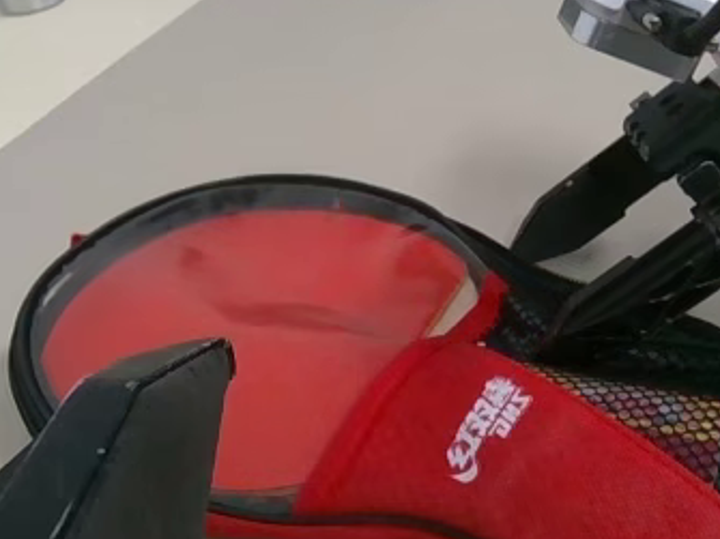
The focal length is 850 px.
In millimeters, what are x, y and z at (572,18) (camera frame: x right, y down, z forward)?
(62, -72, 243)

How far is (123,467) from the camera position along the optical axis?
0.235ft

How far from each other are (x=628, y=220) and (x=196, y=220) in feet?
0.64

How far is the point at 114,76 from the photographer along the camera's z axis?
582 millimetres

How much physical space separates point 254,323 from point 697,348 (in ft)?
0.55

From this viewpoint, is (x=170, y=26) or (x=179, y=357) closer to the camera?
(x=179, y=357)

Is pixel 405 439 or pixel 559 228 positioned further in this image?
pixel 559 228

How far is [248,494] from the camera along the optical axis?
0.27 m

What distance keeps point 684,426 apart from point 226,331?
17.5cm

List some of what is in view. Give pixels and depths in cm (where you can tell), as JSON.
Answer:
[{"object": "white logo", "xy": [486, 419], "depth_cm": 25.7}, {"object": "black mesh pocket", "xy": [658, 413]}]

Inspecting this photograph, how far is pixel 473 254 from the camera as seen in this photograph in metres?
0.34

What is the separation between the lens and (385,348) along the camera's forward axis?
316mm

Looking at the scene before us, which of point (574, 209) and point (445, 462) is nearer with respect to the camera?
point (445, 462)

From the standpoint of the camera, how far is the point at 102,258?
38.2cm

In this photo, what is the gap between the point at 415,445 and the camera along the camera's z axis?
10.25 inches

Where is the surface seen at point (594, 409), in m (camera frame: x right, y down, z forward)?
(0.072, 0.043, 0.255)

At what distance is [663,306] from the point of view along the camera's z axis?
0.897 feet

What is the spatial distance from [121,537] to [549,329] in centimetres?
24.3
